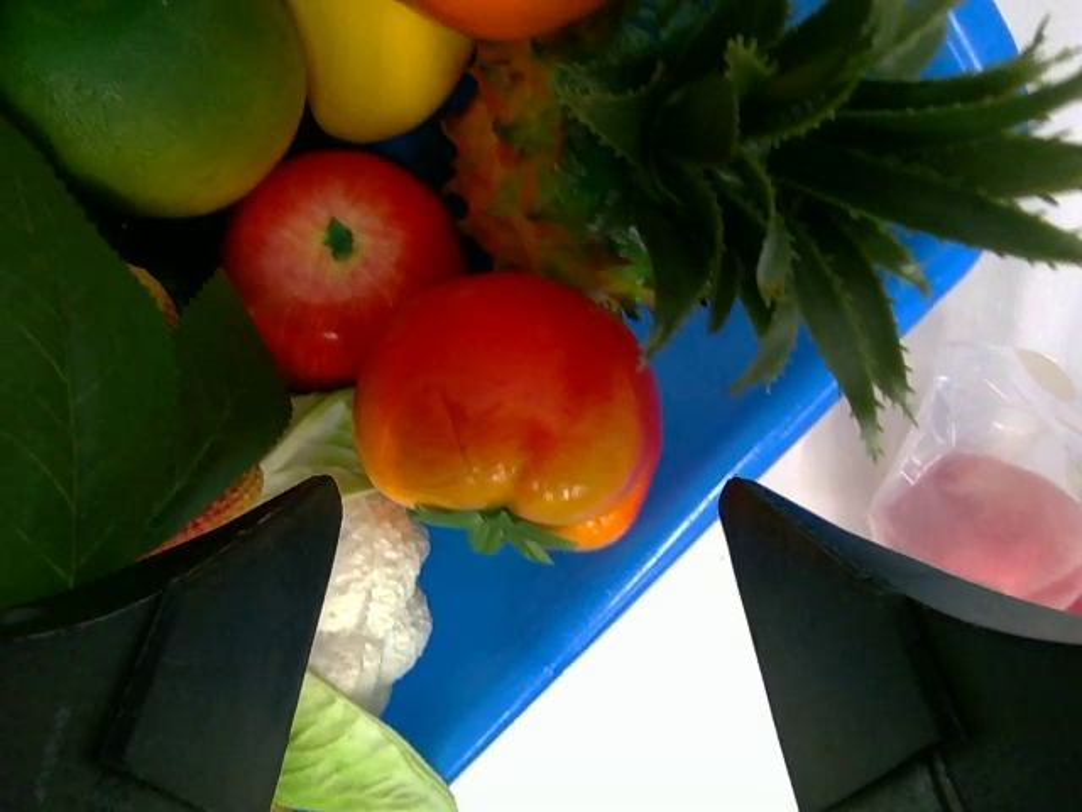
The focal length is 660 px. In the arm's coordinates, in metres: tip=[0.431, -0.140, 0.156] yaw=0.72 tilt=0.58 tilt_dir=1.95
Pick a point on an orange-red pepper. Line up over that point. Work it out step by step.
Orange-red pepper: pixel (504, 408)
Where the gripper would land: (533, 494)
Gap right in the image ≈ -0.006 m
Gap up in the image ≈ 0.020 m
Image right, in the arm's axes = (cos(yaw), sin(yaw)) = (cos(0.72), sin(0.72)) = (0.752, 0.659)
Image up, in the arm's axes = (-sin(yaw), cos(yaw)) = (-0.659, 0.752)
Move = gap right · image right + gap up · image up = -0.006 · (0.752, 0.659) + 0.020 · (-0.659, 0.752) = (-0.018, 0.011) m
New position = tip + move = (0.431, -0.140) + (-0.018, 0.011) = (0.413, -0.129) m
Length of the move = √((-0.018)² + 0.011²) = 0.021 m
Lined up before the move (within 0.02 m)? 0.021 ≥ 0.02, so no
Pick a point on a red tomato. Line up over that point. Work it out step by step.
Red tomato: pixel (335, 254)
Where the gripper would land: (533, 494)
Gap right in the image ≈ -0.045 m
Gap up in the image ≈ 0.049 m
Image right, in the arm's axes = (cos(yaw), sin(yaw)) = (cos(0.72), sin(0.72)) = (0.752, 0.659)
Image up, in the arm's axes = (-sin(yaw), cos(yaw)) = (-0.659, 0.752)
Move = gap right · image right + gap up · image up = -0.045 · (0.752, 0.659) + 0.049 · (-0.659, 0.752) = (-0.066, 0.007) m
New position = tip + move = (0.431, -0.140) + (-0.066, 0.007) = (0.365, -0.133) m
Length of the move = √((-0.066)² + 0.007²) = 0.066 m
Lined up before the move (within 0.02 m)? 0.066 ≥ 0.02, so no
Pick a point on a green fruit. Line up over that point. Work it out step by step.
Green fruit: pixel (154, 93)
Where the gripper would land: (533, 494)
Gap right in the image ≈ -0.079 m
Gap up in the image ≈ 0.087 m
Image right, in the arm's axes = (cos(yaw), sin(yaw)) = (cos(0.72), sin(0.72)) = (0.752, 0.659)
Image up, in the arm's axes = (-sin(yaw), cos(yaw)) = (-0.659, 0.752)
Move = gap right · image right + gap up · image up = -0.079 · (0.752, 0.659) + 0.087 · (-0.659, 0.752) = (-0.117, 0.013) m
New position = tip + move = (0.431, -0.140) + (-0.117, 0.013) = (0.314, -0.127) m
Length of the move = √((-0.117)² + 0.013²) = 0.118 m
Lined up before the move (within 0.02 m)? 0.118 ≥ 0.02, so no
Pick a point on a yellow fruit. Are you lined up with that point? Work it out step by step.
Yellow fruit: pixel (376, 58)
Where the gripper would land: (533, 494)
Gap right in the image ≈ -0.030 m
Gap up in the image ≈ 0.099 m
Image right, in the arm's axes = (cos(yaw), sin(yaw)) = (cos(0.72), sin(0.72)) = (0.752, 0.659)
Image up, in the arm's axes = (-sin(yaw), cos(yaw)) = (-0.659, 0.752)
Move = gap right · image right + gap up · image up = -0.030 · (0.752, 0.659) + 0.099 · (-0.659, 0.752) = (-0.088, 0.055) m
New position = tip + move = (0.431, -0.140) + (-0.088, 0.055) = (0.343, -0.085) m
Length of the move = √((-0.088)² + 0.055²) = 0.104 m
Lined up (within 0.02 m)? 0.104 ≥ 0.02, so no
